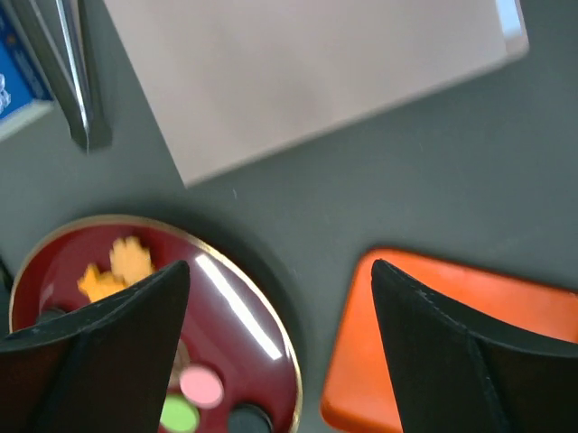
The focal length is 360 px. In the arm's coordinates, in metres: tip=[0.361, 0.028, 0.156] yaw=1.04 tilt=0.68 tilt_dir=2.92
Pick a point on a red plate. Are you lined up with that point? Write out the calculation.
Red plate: pixel (233, 334)
Going straight down, the gripper lands at: (324, 206)
Gap right in the picture ≈ -0.080 m
Gap up in the picture ≈ -0.126 m
Picture right, in the arm's axes = (cos(yaw), sin(yaw)) = (cos(1.04), sin(1.04)) = (0.506, 0.862)
Picture up, in the arm's axes = (-sin(yaw), cos(yaw)) = (-0.862, 0.506)
Move = gap right × picture right + gap up × picture up = -0.080 × (0.506, 0.862) + (-0.126) × (-0.862, 0.506) = (0.068, -0.133) m
New position = tip + move = (0.361, 0.028) + (0.068, -0.133) = (0.429, -0.105) m
Distance to move = √(0.068² + (-0.133)²) = 0.149 m
Lined up (within 0.02 m)? 0.149 ≥ 0.02, so no
